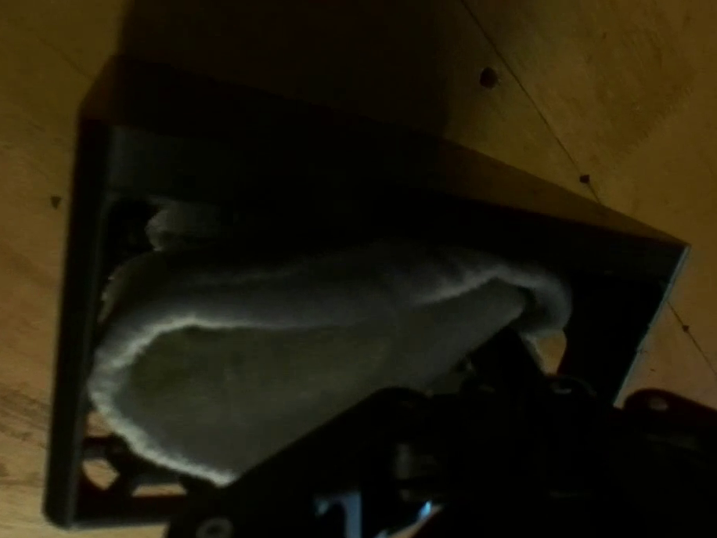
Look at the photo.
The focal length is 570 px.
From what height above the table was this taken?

22.5 cm

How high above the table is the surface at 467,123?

0.0 cm

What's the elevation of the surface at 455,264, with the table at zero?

11.3 cm

